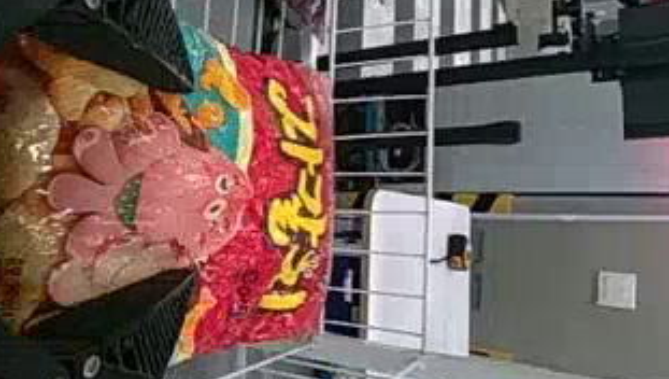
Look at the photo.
the point at (648, 285) camera distance:
1.58 m
the point at (504, 313) camera depth:
1.83 m
the point at (502, 164) depth (from camera):
1.88 m
the point at (543, 169) distance to camera:
1.80 m
lens-to-point at (560, 201) distance:
1.78 m
